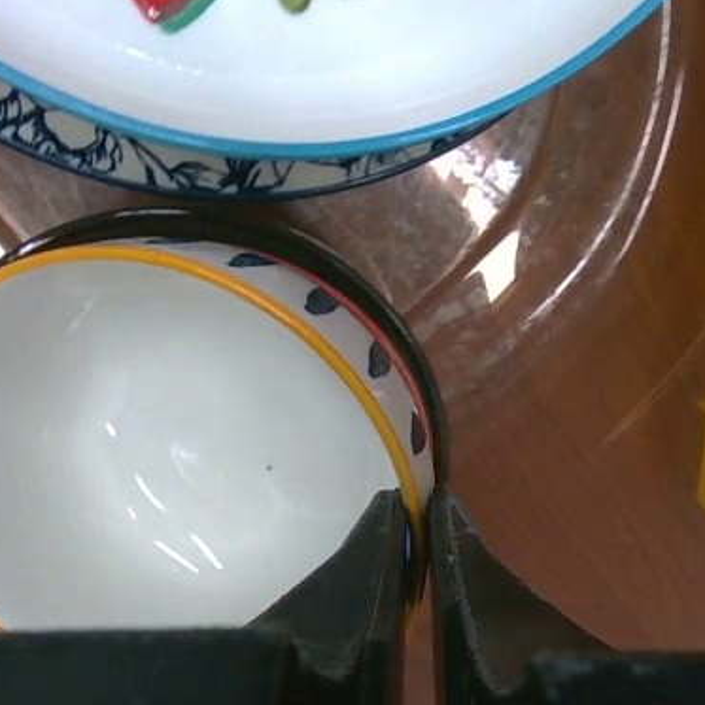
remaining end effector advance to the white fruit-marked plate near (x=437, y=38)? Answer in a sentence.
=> It's 0.068 metres.
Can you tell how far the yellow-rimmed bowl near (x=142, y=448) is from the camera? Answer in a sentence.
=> The camera is 0.182 metres from the yellow-rimmed bowl near (x=142, y=448).
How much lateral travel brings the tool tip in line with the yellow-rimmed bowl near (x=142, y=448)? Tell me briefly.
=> Close to 0.068 metres left.
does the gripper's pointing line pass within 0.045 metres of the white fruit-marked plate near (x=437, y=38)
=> no
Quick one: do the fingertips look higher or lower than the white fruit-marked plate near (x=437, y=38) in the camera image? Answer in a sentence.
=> In the camera image, the fingertips appear lower than the white fruit-marked plate near (x=437, y=38).
